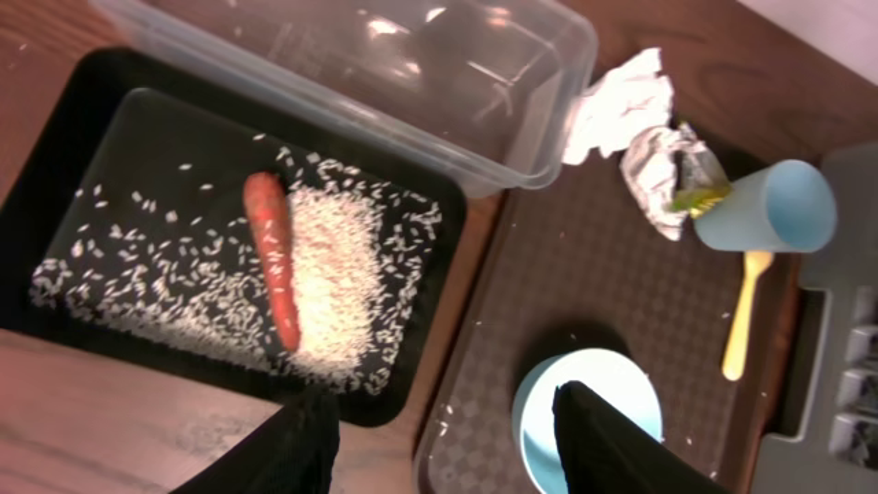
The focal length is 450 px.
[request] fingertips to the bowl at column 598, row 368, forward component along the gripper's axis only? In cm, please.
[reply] 22
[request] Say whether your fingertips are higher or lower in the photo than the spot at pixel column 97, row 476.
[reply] higher
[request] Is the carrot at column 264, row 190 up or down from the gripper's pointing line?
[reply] down
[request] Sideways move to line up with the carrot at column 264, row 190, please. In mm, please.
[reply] 123 left
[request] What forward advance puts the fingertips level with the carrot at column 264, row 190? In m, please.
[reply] 0.22
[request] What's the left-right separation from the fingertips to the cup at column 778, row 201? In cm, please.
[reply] 29 right
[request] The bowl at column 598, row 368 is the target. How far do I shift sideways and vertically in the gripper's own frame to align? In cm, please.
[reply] 13 right, 18 down
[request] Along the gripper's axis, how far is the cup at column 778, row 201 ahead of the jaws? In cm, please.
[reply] 29
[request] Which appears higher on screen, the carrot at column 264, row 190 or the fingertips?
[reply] the carrot at column 264, row 190
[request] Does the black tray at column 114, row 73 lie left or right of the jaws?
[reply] left
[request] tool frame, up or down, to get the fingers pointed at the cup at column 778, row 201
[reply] down
